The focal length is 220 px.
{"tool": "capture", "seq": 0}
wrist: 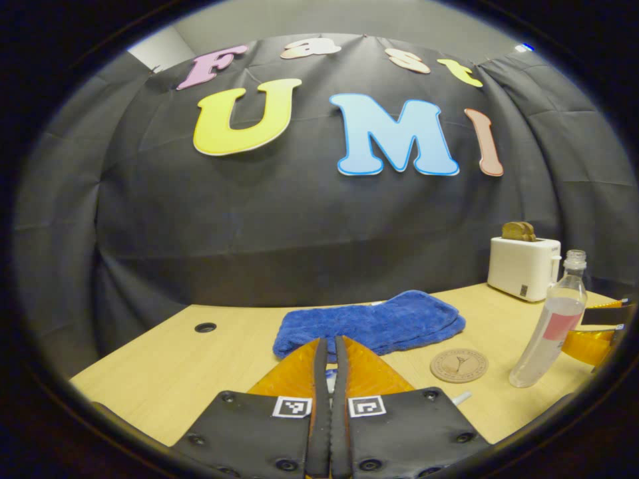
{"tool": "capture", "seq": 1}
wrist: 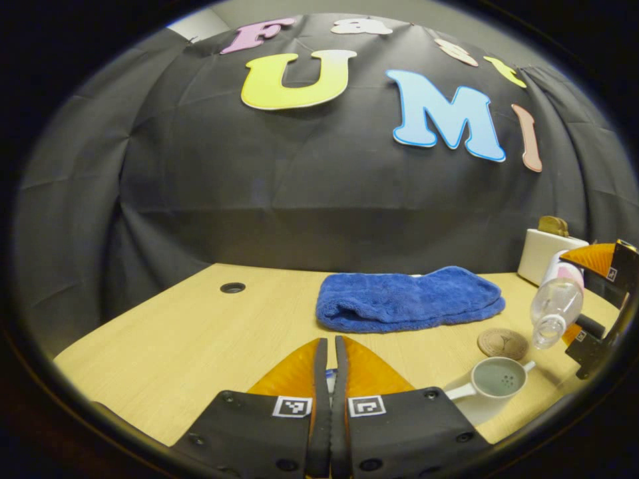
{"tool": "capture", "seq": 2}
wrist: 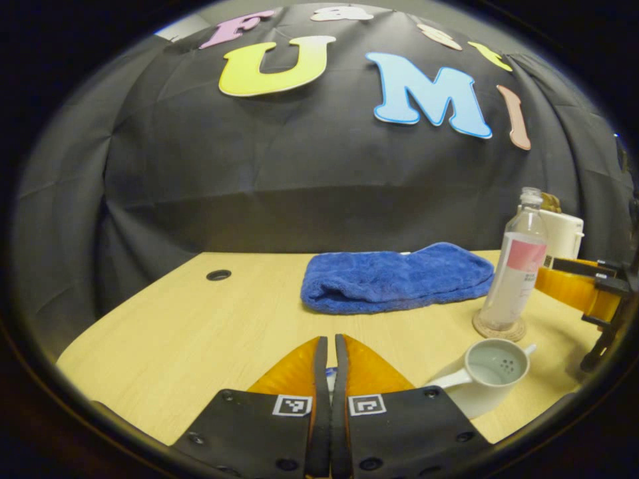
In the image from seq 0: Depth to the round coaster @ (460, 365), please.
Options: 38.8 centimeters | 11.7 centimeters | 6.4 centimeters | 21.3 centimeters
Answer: 21.3 centimeters
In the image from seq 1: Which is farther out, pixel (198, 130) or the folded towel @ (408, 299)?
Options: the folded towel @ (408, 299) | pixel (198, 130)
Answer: pixel (198, 130)
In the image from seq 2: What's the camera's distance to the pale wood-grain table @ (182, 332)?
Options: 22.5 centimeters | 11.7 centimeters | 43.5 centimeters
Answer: 22.5 centimeters
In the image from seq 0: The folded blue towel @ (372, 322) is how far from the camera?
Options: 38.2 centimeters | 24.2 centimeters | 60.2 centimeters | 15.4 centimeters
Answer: 38.2 centimeters
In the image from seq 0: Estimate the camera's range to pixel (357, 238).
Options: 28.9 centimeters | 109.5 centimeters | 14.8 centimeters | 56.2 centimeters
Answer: 56.2 centimeters
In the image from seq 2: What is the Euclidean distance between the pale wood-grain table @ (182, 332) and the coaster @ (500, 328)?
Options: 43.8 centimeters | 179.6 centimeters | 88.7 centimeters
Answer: 43.8 centimeters
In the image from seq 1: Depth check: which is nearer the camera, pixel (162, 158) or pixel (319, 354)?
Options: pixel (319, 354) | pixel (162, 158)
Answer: pixel (319, 354)
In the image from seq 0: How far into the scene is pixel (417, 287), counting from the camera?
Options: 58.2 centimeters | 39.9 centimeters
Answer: 58.2 centimeters
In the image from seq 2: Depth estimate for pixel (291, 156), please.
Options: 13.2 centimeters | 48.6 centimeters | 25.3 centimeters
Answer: 48.6 centimeters
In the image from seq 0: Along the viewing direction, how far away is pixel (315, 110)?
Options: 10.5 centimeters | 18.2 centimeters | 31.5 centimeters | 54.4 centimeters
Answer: 54.4 centimeters
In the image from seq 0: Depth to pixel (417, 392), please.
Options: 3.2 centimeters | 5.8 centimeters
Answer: 5.8 centimeters
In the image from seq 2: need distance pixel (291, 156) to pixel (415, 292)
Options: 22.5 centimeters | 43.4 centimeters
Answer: 43.4 centimeters
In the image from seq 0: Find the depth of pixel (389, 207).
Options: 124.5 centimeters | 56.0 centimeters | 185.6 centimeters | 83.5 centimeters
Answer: 56.0 centimeters
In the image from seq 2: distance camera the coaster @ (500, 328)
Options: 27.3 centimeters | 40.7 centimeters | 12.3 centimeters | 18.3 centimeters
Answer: 18.3 centimeters
